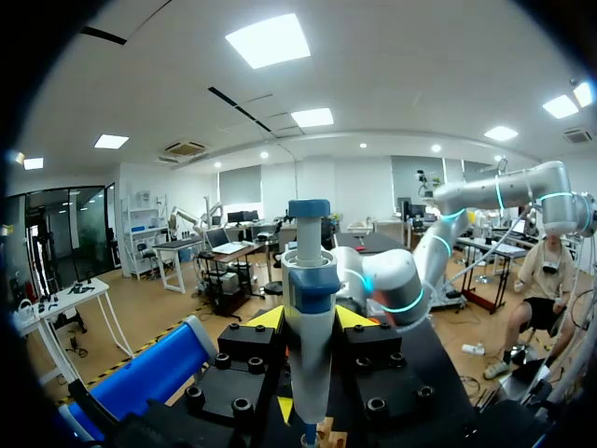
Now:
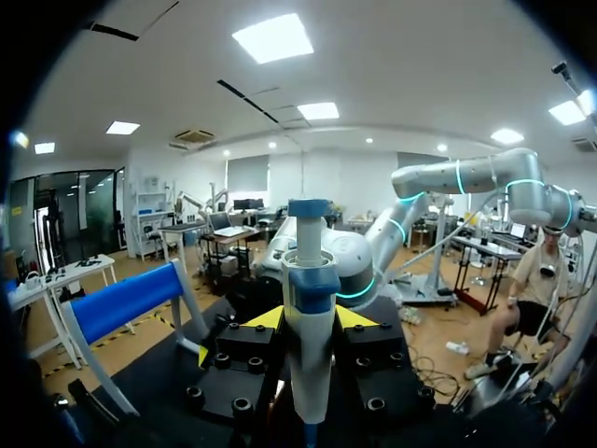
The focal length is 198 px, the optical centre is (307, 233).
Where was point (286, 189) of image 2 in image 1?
[281, 200]
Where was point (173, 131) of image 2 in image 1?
[162, 143]
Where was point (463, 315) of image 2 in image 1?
[473, 316]
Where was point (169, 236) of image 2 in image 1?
[164, 254]
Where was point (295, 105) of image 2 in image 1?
[288, 113]
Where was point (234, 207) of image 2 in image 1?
[228, 220]
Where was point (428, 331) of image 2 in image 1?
[442, 335]
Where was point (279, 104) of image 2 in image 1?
[272, 111]
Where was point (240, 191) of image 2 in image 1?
[233, 204]
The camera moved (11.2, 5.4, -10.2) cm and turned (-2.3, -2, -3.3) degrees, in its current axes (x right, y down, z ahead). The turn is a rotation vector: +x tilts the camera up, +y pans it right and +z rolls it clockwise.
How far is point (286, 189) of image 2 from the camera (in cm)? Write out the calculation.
Same point in image 1: (281, 200)
Lens distortion: small
Without the rotation = (281, 200) rotated by (2.3, 2, 3.3) degrees = (290, 191)
Parallax in x = 290 - 286 = 4 px, too small to triangulate
Depth: about 565.4 cm
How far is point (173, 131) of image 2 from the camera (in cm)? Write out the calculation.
Same point in image 1: (162, 143)
Lens distortion: too large to triangulate
Depth: about 283.1 cm
